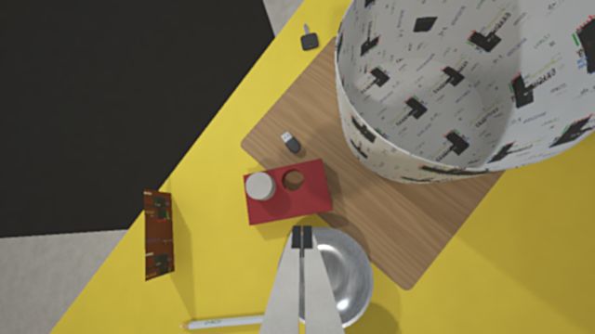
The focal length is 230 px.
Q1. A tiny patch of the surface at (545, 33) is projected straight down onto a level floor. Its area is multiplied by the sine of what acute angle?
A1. approximately 3°

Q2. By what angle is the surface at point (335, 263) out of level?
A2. approximately 0°

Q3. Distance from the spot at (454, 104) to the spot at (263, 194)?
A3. approximately 26.5cm

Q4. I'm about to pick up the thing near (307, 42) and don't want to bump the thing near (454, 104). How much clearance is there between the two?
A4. approximately 8.2cm

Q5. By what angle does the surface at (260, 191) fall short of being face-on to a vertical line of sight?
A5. approximately 1°

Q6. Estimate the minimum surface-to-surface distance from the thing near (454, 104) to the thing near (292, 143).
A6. approximately 5.9cm

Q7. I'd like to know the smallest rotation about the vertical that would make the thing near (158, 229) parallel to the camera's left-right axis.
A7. approximately 80°

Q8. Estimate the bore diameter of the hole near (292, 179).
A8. approximately 2.9cm

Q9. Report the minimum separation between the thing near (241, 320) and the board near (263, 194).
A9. approximately 10.6cm

